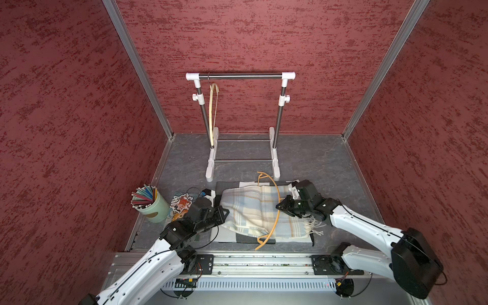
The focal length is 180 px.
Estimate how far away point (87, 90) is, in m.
0.631
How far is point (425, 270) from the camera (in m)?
0.423
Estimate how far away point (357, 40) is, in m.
0.824
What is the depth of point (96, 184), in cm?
67.2
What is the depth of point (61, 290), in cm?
55.3
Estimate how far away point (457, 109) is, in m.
0.599
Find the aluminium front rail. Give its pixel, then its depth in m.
(228, 265), 0.768 m
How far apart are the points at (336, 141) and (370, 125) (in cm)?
21.9
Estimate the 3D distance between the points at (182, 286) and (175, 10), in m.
1.105
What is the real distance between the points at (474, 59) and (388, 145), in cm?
42.3
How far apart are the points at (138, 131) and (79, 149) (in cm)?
34.0
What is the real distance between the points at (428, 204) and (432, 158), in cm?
17.7
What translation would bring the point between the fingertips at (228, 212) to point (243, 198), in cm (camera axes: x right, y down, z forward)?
6.4, -3.8, 8.5
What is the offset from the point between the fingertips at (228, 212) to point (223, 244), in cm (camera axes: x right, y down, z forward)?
-2.4, 14.2, 1.5
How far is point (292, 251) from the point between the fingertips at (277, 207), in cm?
19.3
